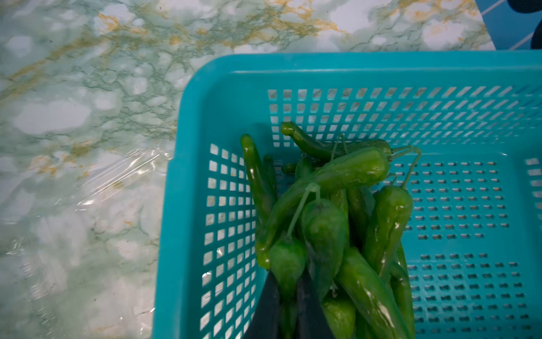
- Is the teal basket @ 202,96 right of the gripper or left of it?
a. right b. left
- b. left
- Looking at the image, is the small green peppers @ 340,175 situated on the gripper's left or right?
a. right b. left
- a. right
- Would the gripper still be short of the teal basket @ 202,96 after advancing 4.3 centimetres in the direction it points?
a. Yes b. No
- a. Yes
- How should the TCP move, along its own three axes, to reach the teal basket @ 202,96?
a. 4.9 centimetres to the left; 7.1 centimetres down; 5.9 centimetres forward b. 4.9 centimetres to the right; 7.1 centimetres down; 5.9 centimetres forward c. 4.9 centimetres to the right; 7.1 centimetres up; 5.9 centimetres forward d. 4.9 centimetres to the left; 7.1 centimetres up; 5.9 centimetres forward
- d. 4.9 centimetres to the left; 7.1 centimetres up; 5.9 centimetres forward
